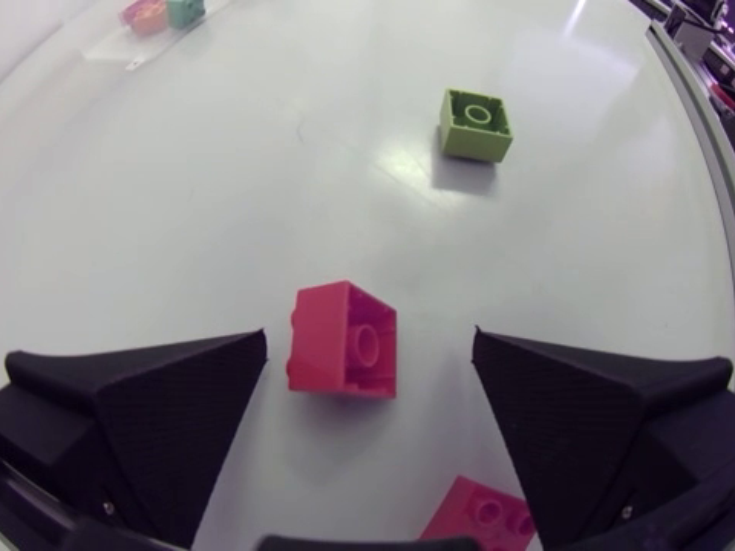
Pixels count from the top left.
I need to know: is the point at (x=405, y=118) nearer the camera than the point at (x=198, y=207) is?
A) No
B) Yes
Answer:
A) No
What's the distance from my viewpoint to the point at (x=179, y=208)?
A) 0.15 m
B) 0.31 m
Answer:
A) 0.15 m
Work out how far the point at (x=89, y=290) is from the camera's viewpoint.
A) 0.13 m
B) 0.04 m
C) 0.07 m
Answer:
A) 0.13 m
Measure how much further back the point at (x=227, y=296) is relative to the point at (x=527, y=383).
A) 0.03 m
B) 0.06 m
Answer:
B) 0.06 m
Distance from the point at (x=179, y=208) to the point at (x=198, y=207)? Use meters.
Answer:
0.01 m
